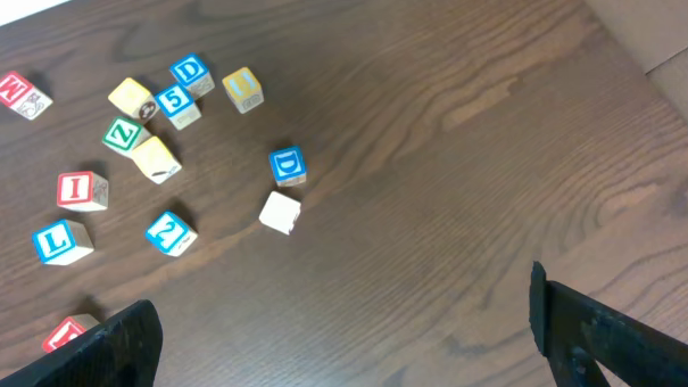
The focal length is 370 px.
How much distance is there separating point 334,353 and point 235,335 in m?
0.096

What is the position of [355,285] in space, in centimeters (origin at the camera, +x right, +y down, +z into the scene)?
(1.1, 9.2, 37.3)

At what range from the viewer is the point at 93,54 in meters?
0.409

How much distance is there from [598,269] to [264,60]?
0.447 metres

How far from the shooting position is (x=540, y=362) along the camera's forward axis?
374mm

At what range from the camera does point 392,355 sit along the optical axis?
0.359 meters

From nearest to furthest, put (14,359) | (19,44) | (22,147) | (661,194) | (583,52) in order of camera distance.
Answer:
(14,359) < (22,147) < (19,44) < (661,194) < (583,52)

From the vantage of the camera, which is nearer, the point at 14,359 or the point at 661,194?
the point at 14,359

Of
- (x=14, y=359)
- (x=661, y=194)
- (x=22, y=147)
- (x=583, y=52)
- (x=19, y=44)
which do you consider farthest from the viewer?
(x=583, y=52)

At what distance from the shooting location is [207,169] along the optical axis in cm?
38.8

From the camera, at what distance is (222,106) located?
410mm

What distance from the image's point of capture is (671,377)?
0.059 m

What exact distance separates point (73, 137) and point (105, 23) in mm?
146

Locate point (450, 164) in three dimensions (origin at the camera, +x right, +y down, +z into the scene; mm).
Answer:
(122, -33, 423)

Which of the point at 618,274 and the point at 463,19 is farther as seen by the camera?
the point at 463,19

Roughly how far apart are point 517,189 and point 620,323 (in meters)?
0.383

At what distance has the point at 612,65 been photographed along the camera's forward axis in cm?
48.7

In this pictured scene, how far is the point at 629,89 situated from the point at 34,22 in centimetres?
72.8

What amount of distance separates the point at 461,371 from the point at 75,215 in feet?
1.348

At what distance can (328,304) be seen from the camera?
365 millimetres

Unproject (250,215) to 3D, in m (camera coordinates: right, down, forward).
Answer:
(-0.096, 0.023, 0.379)

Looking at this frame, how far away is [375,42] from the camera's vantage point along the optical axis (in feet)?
1.502

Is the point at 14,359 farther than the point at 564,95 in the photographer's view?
No
